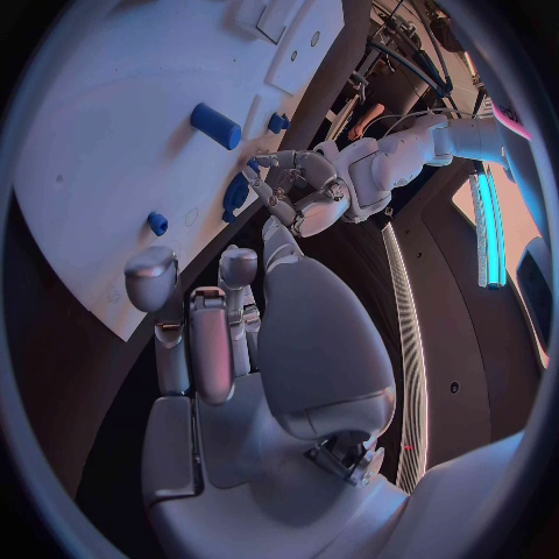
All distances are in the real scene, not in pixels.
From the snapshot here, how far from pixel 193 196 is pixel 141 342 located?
0.748 ft

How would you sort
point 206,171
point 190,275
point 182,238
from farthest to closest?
point 190,275, point 182,238, point 206,171

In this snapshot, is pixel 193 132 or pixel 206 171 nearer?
pixel 193 132

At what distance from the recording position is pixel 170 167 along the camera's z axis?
0.095 m

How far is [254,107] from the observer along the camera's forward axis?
0.479ft

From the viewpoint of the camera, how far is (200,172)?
0.456ft

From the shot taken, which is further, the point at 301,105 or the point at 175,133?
the point at 301,105

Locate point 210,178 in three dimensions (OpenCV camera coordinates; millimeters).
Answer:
(-76, -94, 163)

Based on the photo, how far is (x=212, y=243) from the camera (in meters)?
0.304

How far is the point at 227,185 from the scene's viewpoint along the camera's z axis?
21.9 centimetres

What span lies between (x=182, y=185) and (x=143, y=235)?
5.1 centimetres

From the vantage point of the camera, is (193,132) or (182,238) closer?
(193,132)

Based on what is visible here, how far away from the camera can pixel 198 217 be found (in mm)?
190

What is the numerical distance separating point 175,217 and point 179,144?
0.066m

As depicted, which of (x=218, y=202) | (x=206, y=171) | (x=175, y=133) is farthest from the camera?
(x=218, y=202)

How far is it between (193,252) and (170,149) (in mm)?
168

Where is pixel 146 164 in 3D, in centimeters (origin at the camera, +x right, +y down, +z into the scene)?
(-8.4, -5.9, 7.2)

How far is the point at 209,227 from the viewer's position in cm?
24.1

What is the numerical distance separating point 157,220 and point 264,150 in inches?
9.48

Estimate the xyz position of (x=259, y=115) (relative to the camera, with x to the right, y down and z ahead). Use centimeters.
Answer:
(-2.0, -16.8, 16.1)

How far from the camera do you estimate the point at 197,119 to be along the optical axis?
0.081 meters

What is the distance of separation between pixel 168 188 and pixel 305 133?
526mm

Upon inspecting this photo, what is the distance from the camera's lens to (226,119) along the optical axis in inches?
3.27
